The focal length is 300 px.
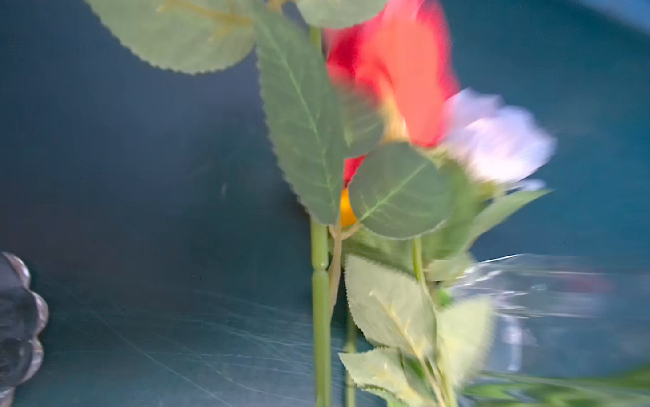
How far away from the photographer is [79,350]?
0.460 ft

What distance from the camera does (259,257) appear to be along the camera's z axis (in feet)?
0.58

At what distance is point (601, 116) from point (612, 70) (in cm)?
6.3

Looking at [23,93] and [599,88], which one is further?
[599,88]

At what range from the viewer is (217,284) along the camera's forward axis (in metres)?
0.17

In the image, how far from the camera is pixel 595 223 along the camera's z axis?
275 millimetres

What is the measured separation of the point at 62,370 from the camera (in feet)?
0.45

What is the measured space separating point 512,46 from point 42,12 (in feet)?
1.14

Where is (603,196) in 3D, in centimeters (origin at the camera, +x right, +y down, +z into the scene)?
(27.0, -0.5, 28.7)

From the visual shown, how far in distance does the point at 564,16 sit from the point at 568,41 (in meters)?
0.03

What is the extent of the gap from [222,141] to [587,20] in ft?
1.33

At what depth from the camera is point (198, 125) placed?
18.7cm

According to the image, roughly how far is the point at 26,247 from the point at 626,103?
1.705 feet

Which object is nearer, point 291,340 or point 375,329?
point 375,329

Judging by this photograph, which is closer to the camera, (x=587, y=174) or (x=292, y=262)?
(x=292, y=262)

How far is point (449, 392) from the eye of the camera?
13.6 cm

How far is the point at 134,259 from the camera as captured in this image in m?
0.16

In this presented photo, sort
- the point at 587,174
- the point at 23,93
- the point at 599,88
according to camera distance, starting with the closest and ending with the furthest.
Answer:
the point at 23,93 → the point at 587,174 → the point at 599,88

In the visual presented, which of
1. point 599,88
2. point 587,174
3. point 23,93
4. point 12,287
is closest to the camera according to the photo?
point 12,287

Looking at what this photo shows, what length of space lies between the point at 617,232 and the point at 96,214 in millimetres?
421

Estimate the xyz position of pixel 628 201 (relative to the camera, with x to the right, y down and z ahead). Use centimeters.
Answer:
(30.6, -0.1, 29.8)

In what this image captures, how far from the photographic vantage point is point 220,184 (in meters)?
0.18

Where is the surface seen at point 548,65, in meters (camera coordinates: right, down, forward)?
(0.218, -0.122, 0.306)
